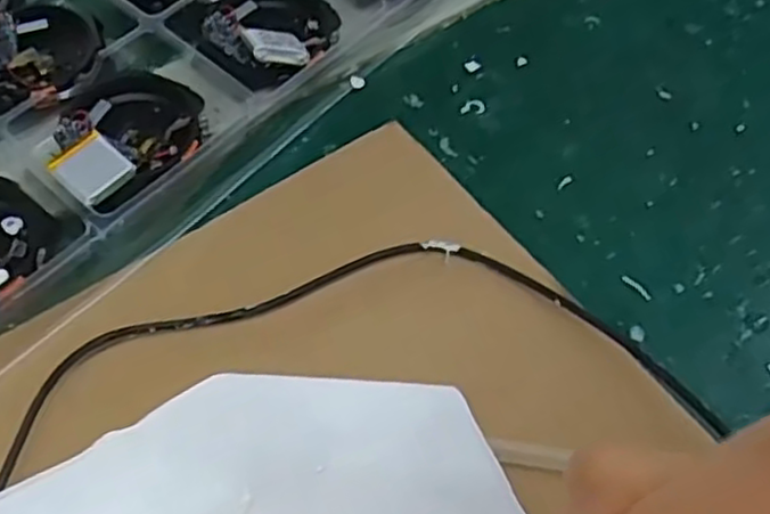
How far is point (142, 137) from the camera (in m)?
0.273
